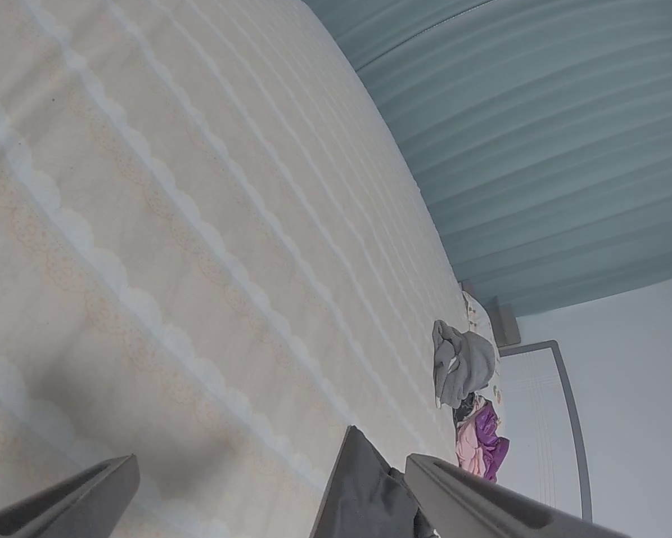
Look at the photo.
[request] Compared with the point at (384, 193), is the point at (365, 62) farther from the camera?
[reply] yep
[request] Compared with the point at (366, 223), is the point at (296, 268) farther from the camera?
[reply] nope
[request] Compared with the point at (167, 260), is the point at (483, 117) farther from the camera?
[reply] yep
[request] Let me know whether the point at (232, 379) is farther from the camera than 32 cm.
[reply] nope
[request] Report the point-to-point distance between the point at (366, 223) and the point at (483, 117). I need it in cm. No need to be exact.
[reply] 128
